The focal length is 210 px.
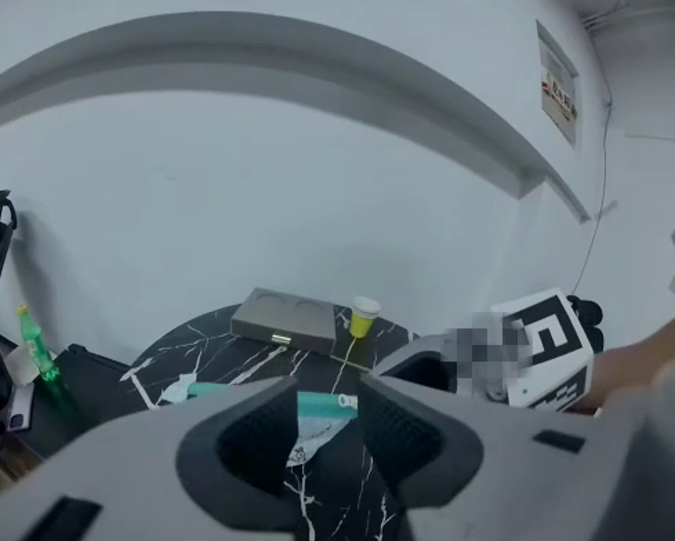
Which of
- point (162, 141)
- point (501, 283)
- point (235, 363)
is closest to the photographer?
point (235, 363)

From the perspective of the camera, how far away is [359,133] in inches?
21.96

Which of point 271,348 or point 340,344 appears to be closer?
point 271,348

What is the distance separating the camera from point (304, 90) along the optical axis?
48.1 centimetres

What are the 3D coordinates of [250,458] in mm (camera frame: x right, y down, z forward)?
(-34, 76, 62)

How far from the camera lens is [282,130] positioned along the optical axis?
506 mm

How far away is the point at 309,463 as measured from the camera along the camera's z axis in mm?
224

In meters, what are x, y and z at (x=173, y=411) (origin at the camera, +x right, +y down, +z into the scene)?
(-0.061, 0.054, 0.056)

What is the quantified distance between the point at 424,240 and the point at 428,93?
0.491 metres

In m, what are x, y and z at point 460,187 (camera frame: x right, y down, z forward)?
(0.458, -0.310, 0.695)

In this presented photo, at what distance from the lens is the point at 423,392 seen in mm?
79

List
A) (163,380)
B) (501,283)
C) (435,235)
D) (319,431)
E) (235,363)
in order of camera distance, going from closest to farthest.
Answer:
(319,431)
(163,380)
(235,363)
(435,235)
(501,283)

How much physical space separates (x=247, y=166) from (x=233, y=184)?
6.3 centimetres

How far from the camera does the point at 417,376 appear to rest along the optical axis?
19.7 centimetres

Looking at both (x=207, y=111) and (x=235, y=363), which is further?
(x=207, y=111)

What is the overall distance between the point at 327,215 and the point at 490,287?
2.865 feet

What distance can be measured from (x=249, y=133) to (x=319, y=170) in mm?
225

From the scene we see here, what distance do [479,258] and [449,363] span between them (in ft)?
2.770

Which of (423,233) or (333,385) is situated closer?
(333,385)

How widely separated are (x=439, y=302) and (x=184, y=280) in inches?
38.17

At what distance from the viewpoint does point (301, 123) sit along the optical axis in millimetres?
512

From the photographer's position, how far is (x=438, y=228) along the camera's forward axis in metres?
0.724

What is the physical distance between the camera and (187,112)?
41.8cm
